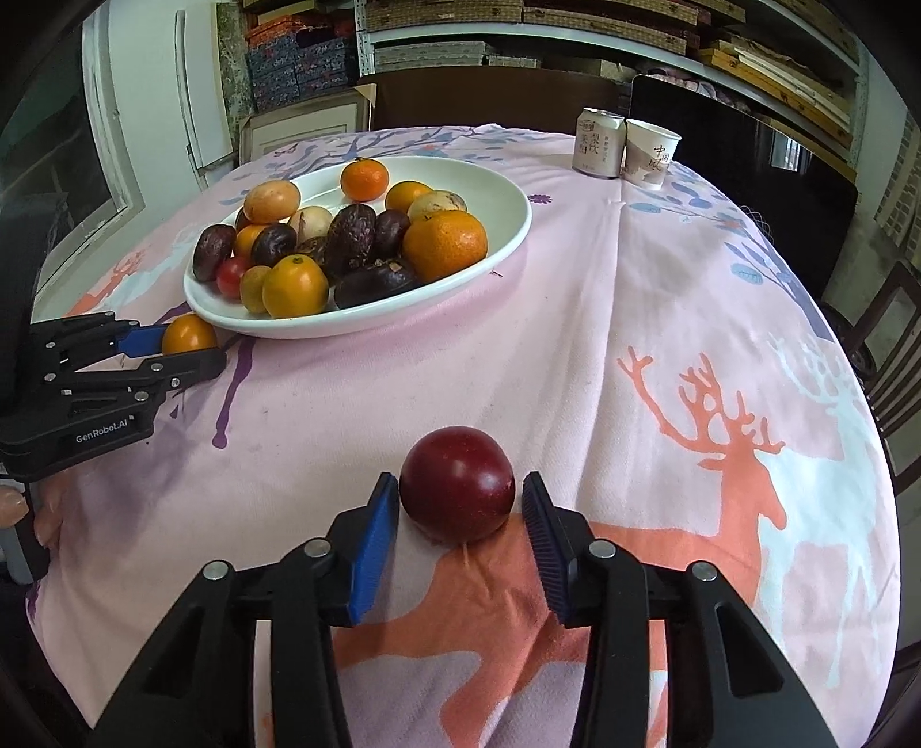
Prompt: Judging by the image, how wide do you think the dark red plum near <458, 484> is?
Response: 37 mm.

Prompt: How much distance separates the camera from the dark red plum near <458, 484>?
Response: 103 mm.

